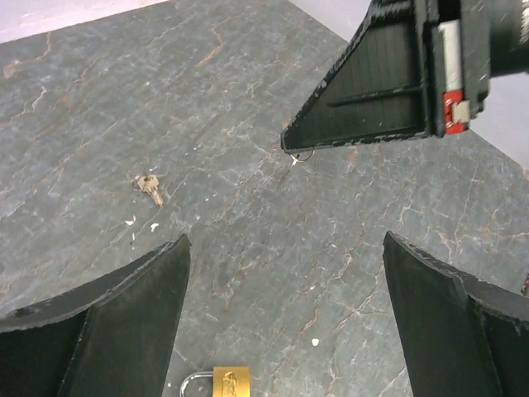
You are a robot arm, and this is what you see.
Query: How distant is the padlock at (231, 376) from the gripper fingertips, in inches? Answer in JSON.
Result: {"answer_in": 8.3}
